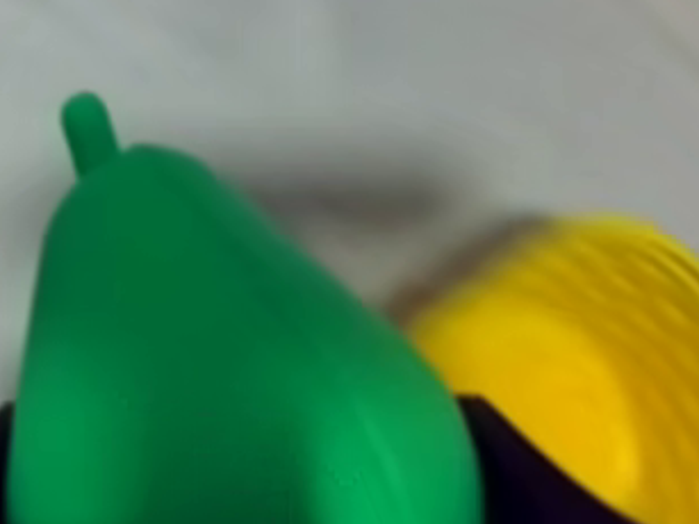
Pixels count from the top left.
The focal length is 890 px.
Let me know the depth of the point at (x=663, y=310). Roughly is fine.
Depth: 0.34 m.

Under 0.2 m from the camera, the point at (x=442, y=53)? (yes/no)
No

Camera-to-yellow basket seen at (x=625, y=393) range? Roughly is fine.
The camera is 0.39 m from the yellow basket seen at (x=625, y=393).

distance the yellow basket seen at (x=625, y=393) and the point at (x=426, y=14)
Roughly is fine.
About 0.20 m apart.

